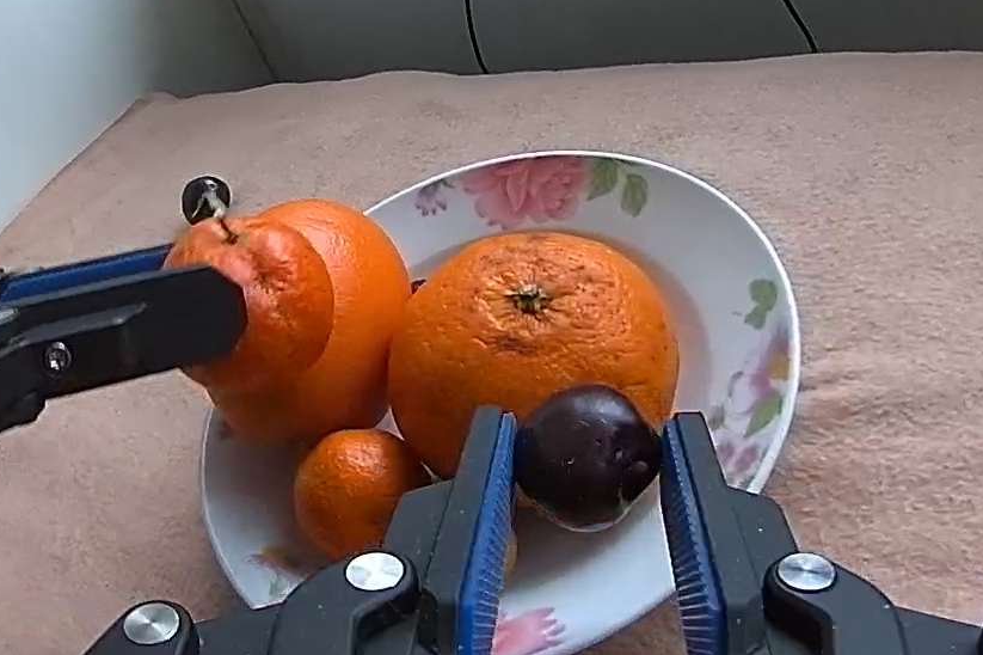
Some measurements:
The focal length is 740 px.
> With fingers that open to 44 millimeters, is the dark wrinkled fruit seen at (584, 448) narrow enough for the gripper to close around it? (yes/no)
Yes.
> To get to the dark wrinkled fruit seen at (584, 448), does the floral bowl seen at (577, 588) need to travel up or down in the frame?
up
